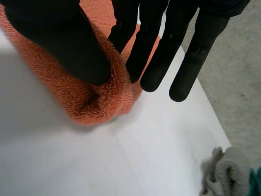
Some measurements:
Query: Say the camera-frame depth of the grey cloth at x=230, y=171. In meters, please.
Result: 0.251 m or so.
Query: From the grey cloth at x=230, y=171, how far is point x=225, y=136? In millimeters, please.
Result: Around 398 mm.
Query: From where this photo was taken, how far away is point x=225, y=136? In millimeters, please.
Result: Looks like 595 mm.
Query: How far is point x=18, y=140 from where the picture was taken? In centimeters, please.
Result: Somewhere near 10.5 cm.
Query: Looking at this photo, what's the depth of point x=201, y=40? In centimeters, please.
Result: The camera is 11.4 cm from point x=201, y=40.
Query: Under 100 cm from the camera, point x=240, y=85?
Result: Yes
